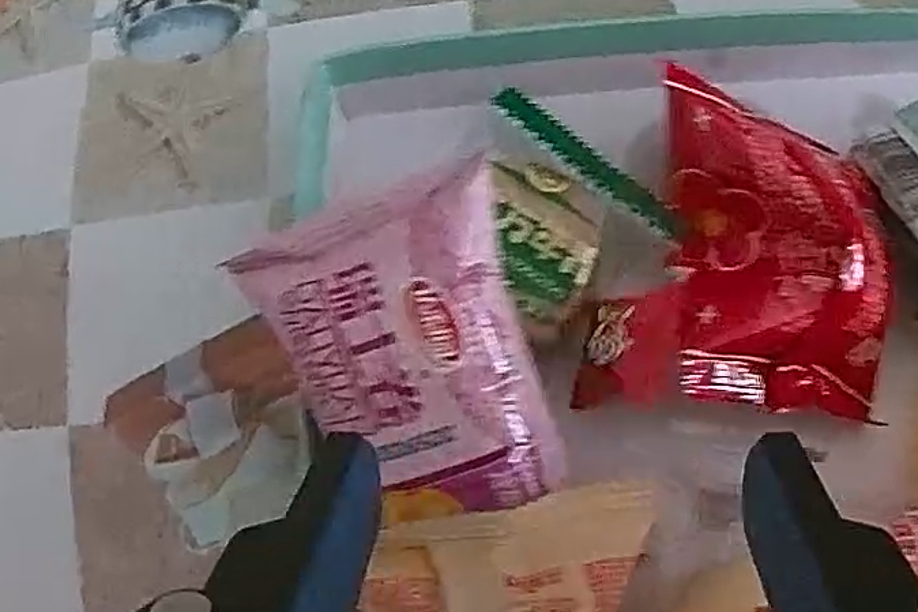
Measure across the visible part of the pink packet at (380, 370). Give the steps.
Real size ≈ 4.9 cm
Edges: (302, 398), (519, 321)
Size in the image = √((519 − 302)² + (398 − 321)²) = 230 px
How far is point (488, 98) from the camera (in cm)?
23.8
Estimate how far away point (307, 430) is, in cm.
20.7
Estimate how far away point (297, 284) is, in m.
0.169
